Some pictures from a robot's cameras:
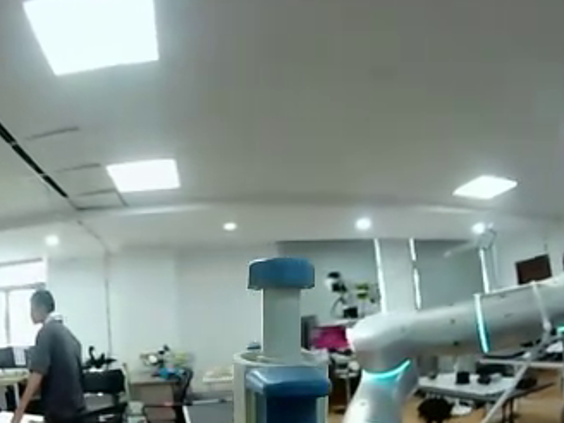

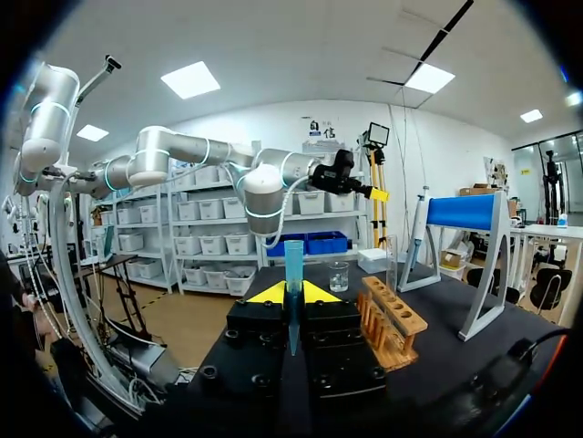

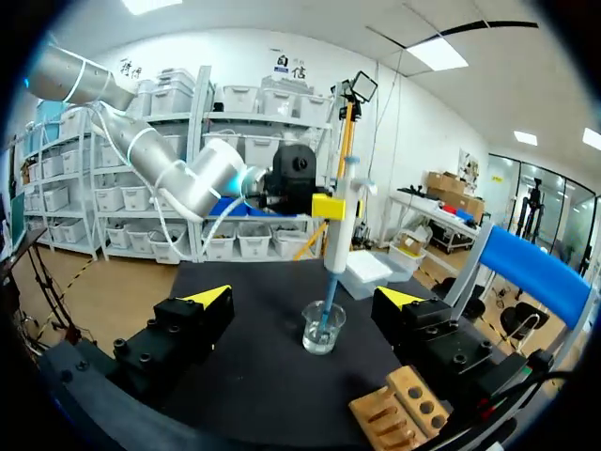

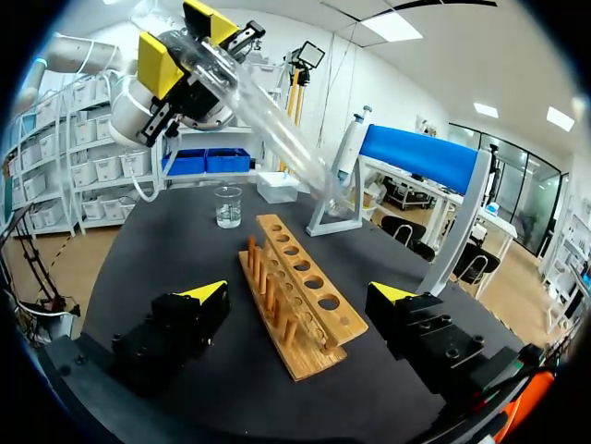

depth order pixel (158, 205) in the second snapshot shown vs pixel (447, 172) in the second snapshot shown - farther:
pixel (447, 172) in the second snapshot shown
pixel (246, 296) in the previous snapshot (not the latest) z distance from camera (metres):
0.41
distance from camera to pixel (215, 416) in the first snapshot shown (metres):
1.80
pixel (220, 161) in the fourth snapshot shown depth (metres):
1.59
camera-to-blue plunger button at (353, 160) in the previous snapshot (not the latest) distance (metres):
0.21
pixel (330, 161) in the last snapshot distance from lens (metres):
2.86
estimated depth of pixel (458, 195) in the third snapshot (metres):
2.39
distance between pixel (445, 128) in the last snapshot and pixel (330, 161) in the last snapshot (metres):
4.28
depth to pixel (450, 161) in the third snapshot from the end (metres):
2.50
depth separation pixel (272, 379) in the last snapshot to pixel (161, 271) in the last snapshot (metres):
0.11
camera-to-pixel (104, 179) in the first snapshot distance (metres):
3.07
